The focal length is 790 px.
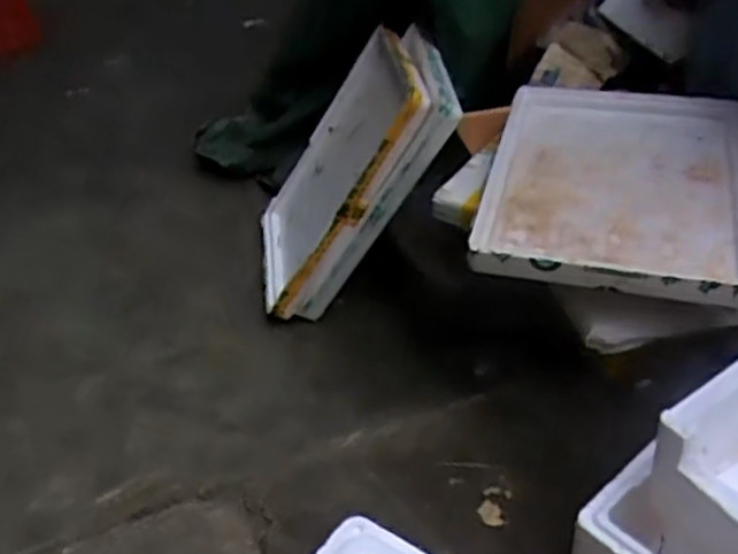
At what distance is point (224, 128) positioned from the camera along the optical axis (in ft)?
7.76

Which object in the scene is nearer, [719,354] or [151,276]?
[719,354]

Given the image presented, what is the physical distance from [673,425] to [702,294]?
291 millimetres

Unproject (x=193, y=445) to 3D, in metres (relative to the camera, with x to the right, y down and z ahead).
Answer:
(-0.347, 0.334, 1.559)

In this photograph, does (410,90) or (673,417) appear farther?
(410,90)

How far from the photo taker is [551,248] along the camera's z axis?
1296 millimetres

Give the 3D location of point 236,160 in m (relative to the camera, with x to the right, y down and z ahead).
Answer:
(-0.394, -0.347, 2.337)

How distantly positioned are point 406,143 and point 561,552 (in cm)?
79.2

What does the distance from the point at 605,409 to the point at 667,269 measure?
0.47 meters

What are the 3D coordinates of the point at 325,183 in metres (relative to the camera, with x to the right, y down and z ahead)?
(-0.104, -0.226, 1.899)

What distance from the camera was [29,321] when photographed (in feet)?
6.01

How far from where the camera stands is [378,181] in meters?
1.58

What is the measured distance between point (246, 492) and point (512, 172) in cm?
73.4

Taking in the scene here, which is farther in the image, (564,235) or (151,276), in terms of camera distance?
(151,276)

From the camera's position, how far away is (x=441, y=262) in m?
1.66

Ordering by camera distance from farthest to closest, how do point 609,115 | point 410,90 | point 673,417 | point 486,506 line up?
point 609,115 > point 410,90 > point 486,506 > point 673,417

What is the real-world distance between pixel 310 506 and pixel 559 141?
32.43 inches

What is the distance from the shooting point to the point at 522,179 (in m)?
1.38

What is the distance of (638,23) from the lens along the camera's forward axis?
5.988 ft

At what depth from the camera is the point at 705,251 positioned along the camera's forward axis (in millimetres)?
1223

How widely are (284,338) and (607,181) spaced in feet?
2.67

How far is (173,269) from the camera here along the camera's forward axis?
6.238 feet

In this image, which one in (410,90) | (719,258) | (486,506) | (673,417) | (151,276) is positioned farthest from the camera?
(151,276)
